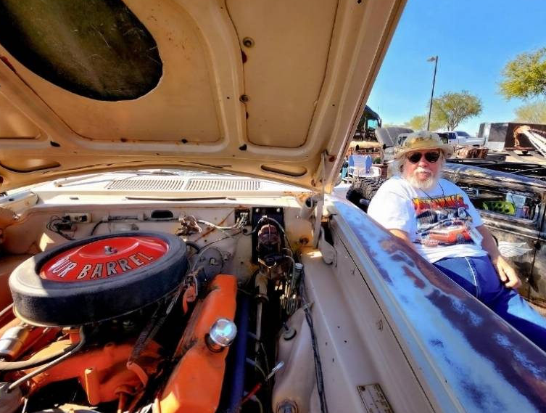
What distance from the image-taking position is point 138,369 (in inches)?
43.9

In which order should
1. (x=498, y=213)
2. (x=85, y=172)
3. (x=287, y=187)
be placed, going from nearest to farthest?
(x=85, y=172), (x=287, y=187), (x=498, y=213)

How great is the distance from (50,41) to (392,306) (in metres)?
1.72

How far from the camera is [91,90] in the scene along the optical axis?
142 centimetres

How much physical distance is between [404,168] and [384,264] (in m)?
1.56

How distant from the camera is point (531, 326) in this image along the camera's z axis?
1611mm

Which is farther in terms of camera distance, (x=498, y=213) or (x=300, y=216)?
(x=498, y=213)

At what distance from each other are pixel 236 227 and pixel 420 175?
1.57 meters

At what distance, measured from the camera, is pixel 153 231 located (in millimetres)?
1614

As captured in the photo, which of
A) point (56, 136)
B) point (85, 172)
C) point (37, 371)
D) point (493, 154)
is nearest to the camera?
point (37, 371)

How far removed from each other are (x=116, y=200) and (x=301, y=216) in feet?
4.88

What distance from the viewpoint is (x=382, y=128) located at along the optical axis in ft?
49.3

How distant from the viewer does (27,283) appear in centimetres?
108

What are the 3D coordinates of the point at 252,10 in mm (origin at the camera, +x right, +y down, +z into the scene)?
(-76, -735, 1044)

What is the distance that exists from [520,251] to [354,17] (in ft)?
10.5

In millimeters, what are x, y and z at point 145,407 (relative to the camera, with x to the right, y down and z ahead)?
(-483, 762, 1055)

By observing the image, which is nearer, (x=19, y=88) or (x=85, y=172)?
(x=19, y=88)

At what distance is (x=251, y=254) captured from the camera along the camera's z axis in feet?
7.12

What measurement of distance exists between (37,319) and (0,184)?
1449mm

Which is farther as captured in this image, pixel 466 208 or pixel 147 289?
pixel 466 208

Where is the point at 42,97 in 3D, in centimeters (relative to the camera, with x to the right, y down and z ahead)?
(-119, -56, 144)

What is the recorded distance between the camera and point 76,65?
1.29m

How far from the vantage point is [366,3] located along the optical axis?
99 centimetres
